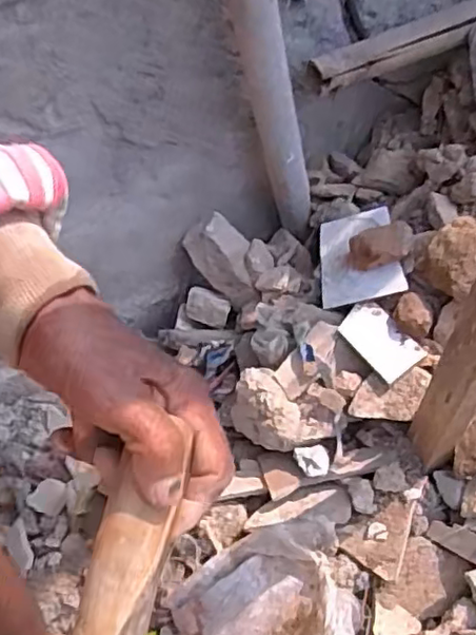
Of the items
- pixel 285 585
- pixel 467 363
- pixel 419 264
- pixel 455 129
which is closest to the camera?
pixel 467 363

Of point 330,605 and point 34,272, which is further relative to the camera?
point 330,605

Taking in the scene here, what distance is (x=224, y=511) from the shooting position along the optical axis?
906 mm

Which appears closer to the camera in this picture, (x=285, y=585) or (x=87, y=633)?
(x=87, y=633)

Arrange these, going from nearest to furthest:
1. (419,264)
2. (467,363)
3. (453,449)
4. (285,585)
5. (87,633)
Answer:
(87,633) < (467,363) < (285,585) < (453,449) < (419,264)

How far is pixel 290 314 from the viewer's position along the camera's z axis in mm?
1014

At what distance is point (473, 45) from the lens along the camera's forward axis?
109.7 centimetres

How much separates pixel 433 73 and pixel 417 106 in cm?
7.3

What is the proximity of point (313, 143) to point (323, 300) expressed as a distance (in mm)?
331

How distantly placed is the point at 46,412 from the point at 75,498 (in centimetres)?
20.2

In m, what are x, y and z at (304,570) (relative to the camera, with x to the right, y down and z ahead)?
(0.082, 0.309, 0.765)

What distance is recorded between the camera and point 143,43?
34.29 inches

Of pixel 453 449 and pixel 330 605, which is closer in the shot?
pixel 330 605

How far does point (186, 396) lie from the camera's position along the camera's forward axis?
1.092ft

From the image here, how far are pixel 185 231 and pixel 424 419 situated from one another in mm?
528

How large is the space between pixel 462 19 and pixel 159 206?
57.3 cm

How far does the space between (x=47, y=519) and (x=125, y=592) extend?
84.3 centimetres

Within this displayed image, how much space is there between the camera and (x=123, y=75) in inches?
34.72

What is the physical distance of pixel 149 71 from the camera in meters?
0.897

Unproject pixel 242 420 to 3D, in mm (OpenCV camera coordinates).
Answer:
(8, 149, 929)

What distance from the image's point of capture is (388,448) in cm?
92.6

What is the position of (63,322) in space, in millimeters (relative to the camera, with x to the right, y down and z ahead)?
(-81, 4, 315)

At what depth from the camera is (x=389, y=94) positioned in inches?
49.09
